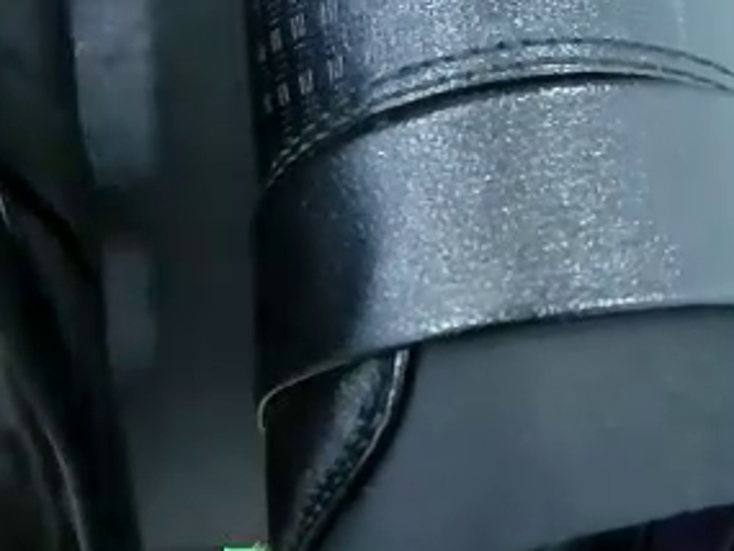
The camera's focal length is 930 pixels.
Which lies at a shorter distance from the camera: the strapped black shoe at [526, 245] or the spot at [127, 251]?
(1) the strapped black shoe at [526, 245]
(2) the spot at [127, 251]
(1)
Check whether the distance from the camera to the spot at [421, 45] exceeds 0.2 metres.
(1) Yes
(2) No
(2)
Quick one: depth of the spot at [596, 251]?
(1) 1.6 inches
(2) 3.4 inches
(2)
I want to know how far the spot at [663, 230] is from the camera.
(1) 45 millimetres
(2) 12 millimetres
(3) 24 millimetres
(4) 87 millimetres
(4)
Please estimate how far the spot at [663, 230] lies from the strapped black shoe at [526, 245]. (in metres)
0.014 metres.
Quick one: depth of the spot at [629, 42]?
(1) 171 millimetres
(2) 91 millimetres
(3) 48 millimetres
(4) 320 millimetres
(2)
